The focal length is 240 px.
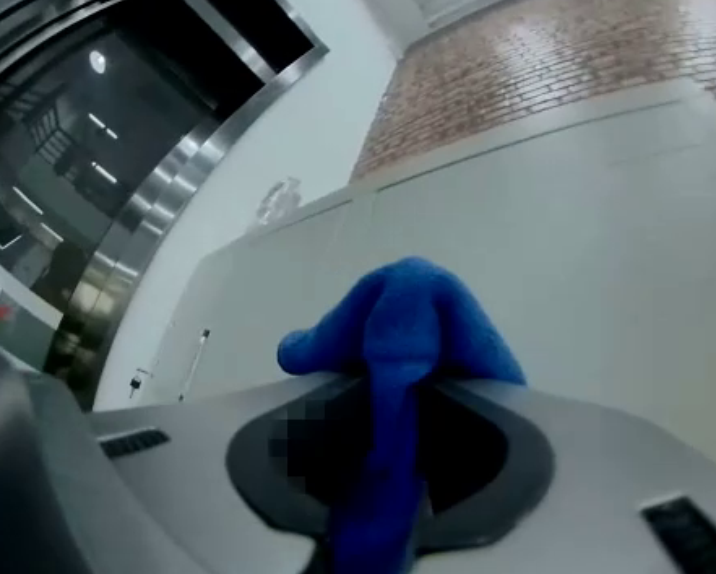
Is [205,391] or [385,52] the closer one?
[205,391]

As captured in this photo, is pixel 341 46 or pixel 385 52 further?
pixel 385 52

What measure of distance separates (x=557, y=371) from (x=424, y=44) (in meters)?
3.090

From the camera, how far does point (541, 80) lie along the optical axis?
0.634m

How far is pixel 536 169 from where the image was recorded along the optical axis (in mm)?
110

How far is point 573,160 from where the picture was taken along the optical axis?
3.74 inches

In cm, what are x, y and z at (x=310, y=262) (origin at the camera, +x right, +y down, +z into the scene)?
(-4.3, -2.2, 22.3)

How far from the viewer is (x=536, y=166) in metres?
0.111

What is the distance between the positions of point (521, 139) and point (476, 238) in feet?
0.279

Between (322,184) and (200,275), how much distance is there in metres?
0.710

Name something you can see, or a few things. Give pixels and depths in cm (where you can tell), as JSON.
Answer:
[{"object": "pale door", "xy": [637, 257]}, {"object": "blue cloth", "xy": [401, 368], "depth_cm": 9.5}]

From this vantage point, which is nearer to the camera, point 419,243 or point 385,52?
point 419,243

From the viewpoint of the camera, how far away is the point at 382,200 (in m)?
0.194

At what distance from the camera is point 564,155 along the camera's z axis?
0.100 m

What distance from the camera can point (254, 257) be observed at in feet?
1.072

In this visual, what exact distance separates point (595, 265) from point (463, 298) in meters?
0.062

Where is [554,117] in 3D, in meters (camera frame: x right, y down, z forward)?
(0.134, -0.113, 0.110)

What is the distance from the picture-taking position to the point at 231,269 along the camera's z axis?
0.373 m
